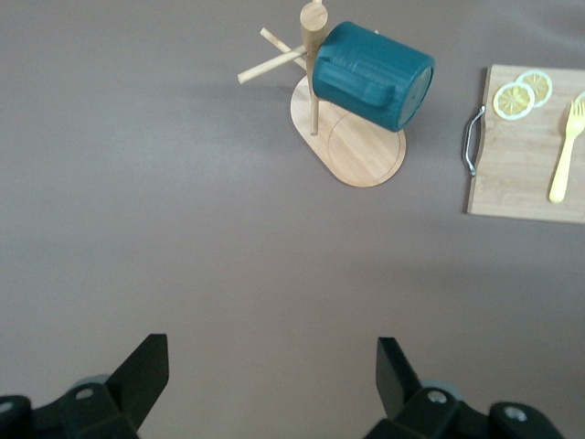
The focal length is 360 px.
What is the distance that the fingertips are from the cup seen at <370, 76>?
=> 261 millimetres
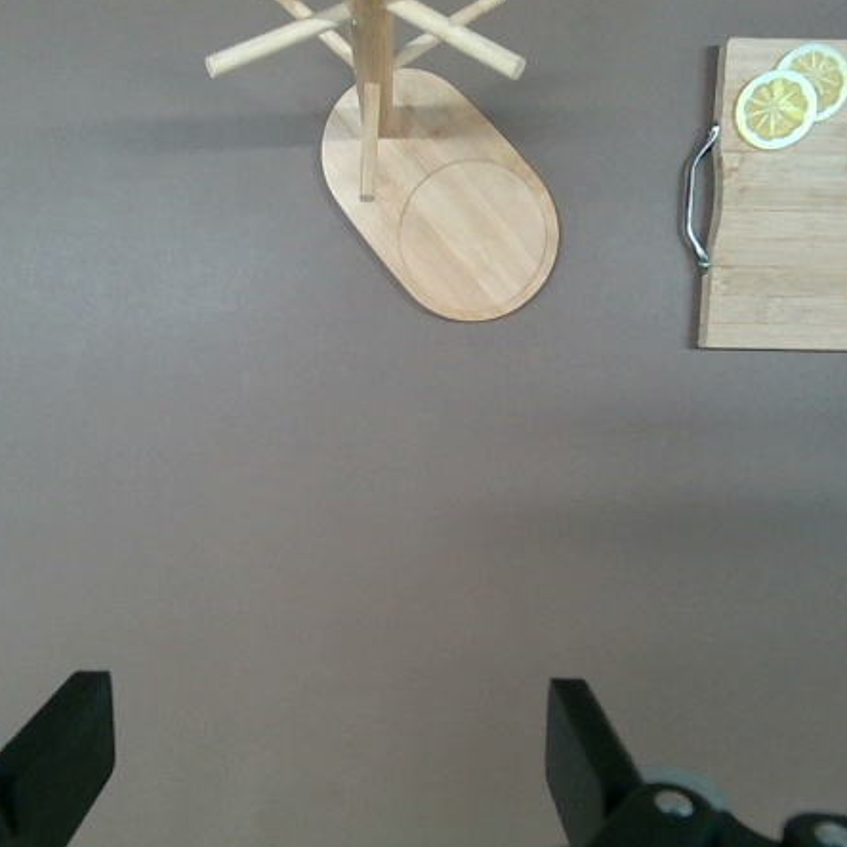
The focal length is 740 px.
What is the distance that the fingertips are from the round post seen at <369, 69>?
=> 394 millimetres
